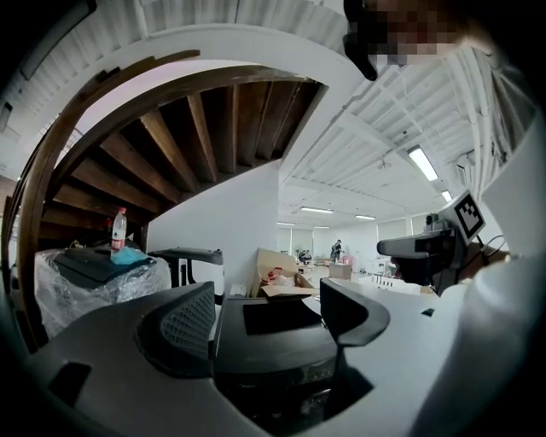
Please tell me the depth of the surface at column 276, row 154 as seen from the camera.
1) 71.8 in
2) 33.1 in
1)
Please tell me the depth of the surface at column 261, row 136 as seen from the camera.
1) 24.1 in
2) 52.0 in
2)
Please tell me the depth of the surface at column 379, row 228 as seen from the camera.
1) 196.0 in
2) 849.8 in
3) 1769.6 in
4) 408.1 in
1)
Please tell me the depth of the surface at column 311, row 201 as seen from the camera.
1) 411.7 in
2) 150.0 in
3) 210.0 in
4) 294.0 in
2)
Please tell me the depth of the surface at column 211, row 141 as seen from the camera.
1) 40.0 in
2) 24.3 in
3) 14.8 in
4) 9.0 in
1)
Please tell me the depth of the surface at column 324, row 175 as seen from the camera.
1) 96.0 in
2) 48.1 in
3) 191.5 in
1)
